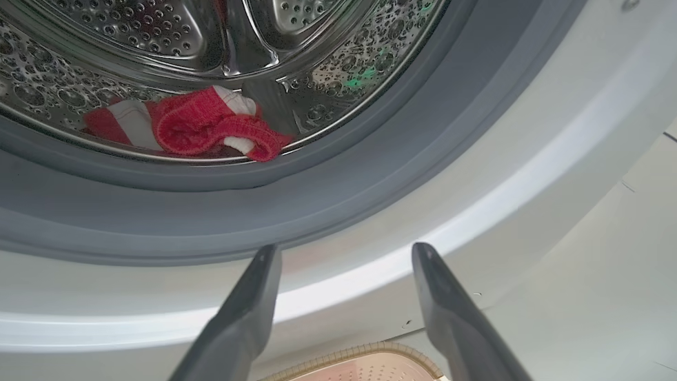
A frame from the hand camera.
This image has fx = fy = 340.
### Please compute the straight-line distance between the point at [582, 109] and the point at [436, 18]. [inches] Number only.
4.0

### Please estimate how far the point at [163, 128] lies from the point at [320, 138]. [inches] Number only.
4.1

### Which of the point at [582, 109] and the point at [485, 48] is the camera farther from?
point at [582, 109]

